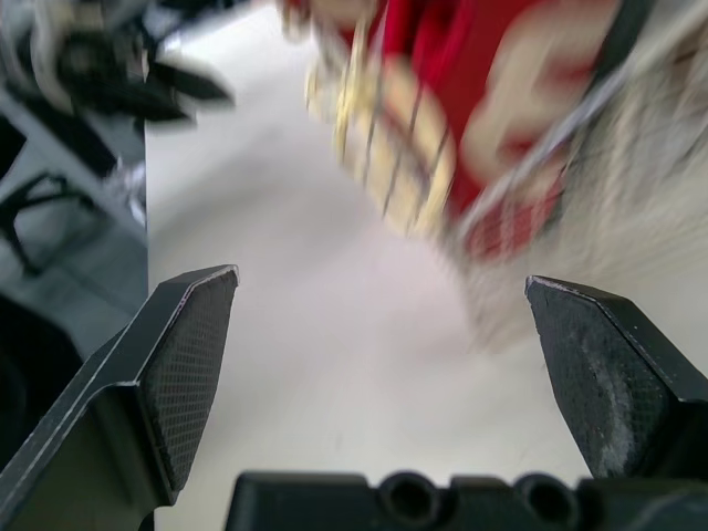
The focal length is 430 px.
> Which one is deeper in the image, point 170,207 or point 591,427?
point 170,207
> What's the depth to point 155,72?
296 millimeters
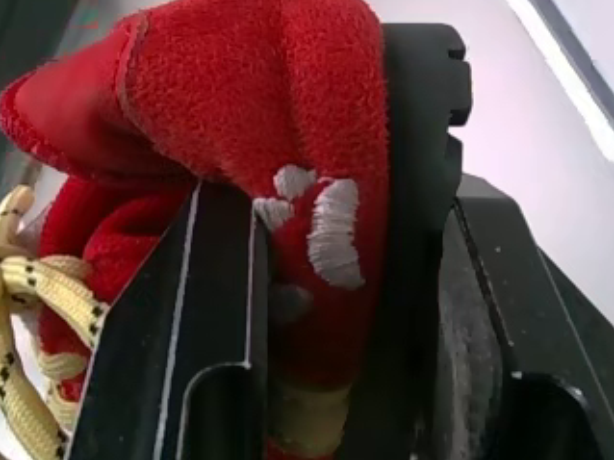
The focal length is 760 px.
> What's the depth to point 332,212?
77 millimeters
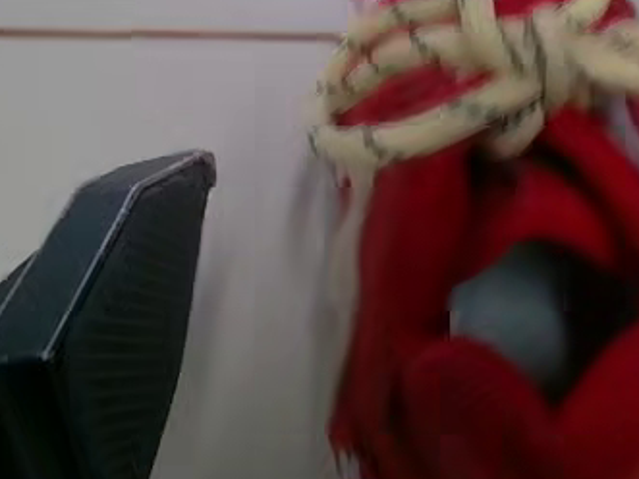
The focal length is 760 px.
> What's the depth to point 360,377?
105 millimeters
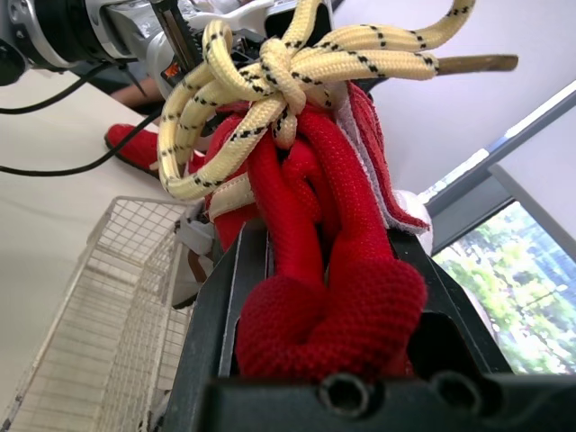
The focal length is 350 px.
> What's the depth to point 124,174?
498 millimeters
